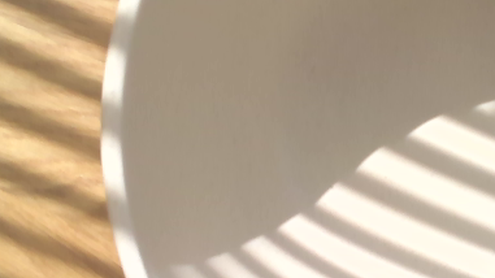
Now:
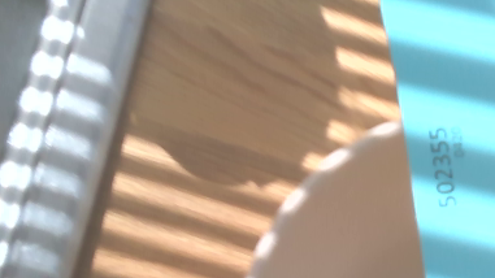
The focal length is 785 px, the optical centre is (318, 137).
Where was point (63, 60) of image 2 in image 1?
out of view
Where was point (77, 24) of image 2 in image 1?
out of view
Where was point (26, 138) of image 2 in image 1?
out of view
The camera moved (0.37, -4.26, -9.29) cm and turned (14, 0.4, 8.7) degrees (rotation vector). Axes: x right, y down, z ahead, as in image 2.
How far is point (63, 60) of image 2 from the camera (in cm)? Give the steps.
Match in image 1: out of view, so can't triangulate
Depth by eye ≈ 39.3 cm
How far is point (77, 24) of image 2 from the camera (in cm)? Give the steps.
Match in image 1: out of view, so can't triangulate
Depth by eye ≈ 39.9 cm
